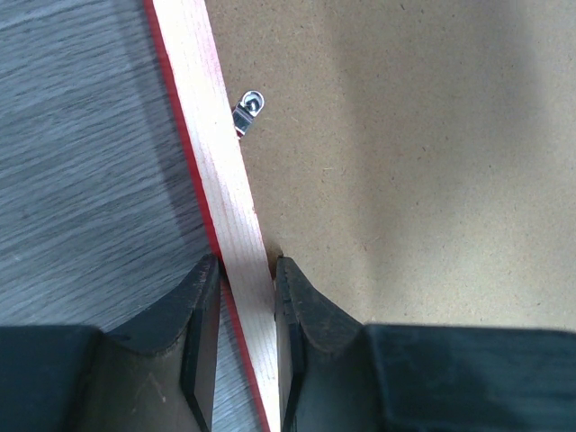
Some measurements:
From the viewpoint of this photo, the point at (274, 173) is 15 centimetres away.
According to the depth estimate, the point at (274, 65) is 14 centimetres from the camera.
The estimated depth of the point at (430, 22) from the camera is 16 centimetres.
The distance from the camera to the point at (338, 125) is 15 centimetres.
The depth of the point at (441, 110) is 17 centimetres.
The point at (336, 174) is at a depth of 16 centimetres.
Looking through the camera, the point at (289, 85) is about 15 centimetres away.
